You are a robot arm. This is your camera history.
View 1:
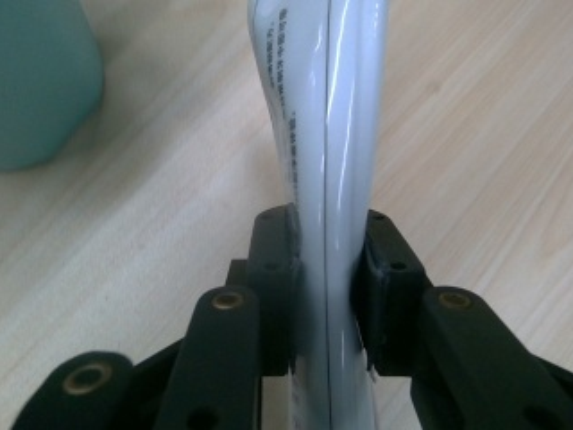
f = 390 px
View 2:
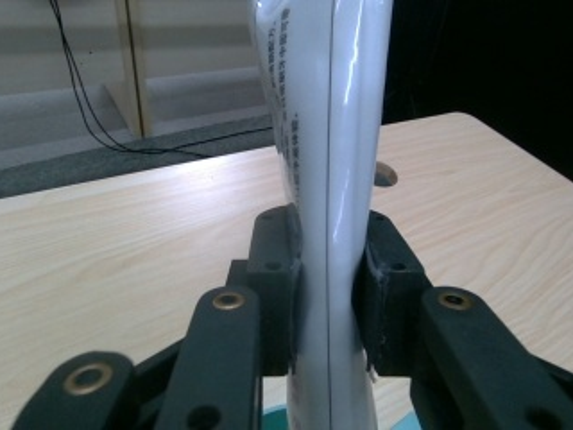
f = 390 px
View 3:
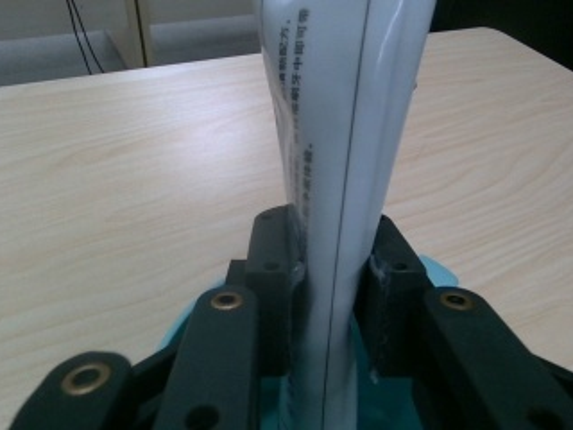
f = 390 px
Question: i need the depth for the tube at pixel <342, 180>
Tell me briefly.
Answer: About 79 millimetres.

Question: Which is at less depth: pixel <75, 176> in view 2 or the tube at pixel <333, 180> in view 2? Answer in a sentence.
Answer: The tube at pixel <333, 180> in view 2 is closer.

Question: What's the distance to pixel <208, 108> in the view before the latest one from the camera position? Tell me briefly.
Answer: About 1744 millimetres from the camera.

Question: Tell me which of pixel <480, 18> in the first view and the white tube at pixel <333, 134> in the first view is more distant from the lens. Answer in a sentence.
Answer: Pixel <480, 18> in the first view is deeper.

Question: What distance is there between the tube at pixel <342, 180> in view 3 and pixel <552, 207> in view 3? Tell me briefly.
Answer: Looks like 297 millimetres.

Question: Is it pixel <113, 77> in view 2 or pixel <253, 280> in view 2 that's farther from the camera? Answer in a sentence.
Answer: It's pixel <113, 77> in view 2.

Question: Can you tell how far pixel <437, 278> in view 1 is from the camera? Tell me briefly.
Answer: 157 millimetres.

